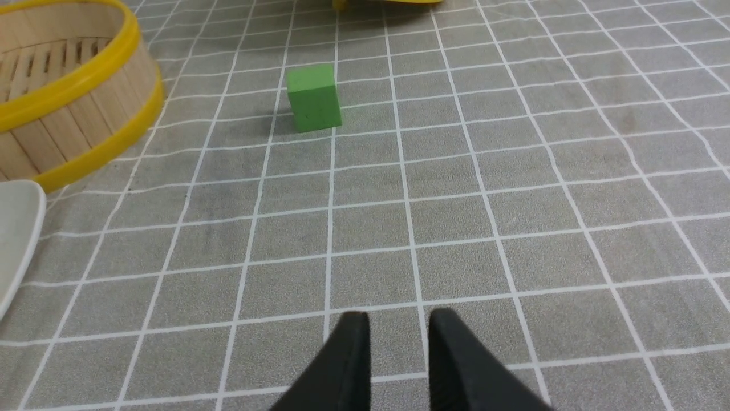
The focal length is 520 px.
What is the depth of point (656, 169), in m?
0.327
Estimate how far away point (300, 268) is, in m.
0.297
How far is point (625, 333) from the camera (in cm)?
24.5
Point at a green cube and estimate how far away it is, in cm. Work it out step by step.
Position in the image: (310, 80)
Edges: (308, 66), (318, 129)
Size in the image = sqrt((318 - 308)^2 + (129 - 66)^2) = 64 px
Real size ≈ 4.9 cm
Distance from the camera = focal length * real size / size in the image = 520 * 4.9 / 64 = 39.8 cm
